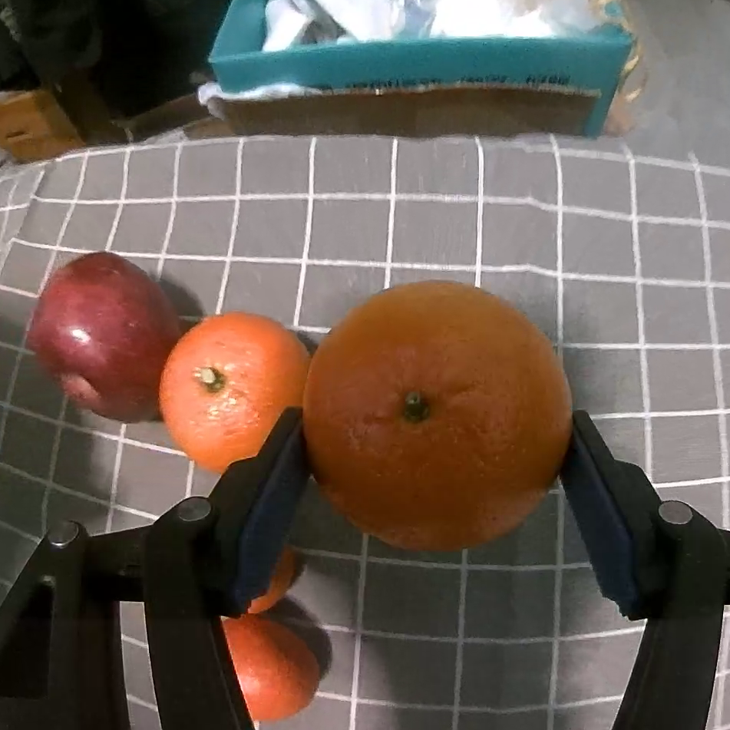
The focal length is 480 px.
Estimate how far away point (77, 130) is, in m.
0.64
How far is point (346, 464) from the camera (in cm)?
9.3
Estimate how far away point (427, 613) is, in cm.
15.9
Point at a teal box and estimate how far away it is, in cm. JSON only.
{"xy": [589, 61], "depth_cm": 33.4}
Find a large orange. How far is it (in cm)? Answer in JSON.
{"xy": [439, 417], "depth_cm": 8.8}
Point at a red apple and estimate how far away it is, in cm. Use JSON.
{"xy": [102, 331], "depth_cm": 14.4}
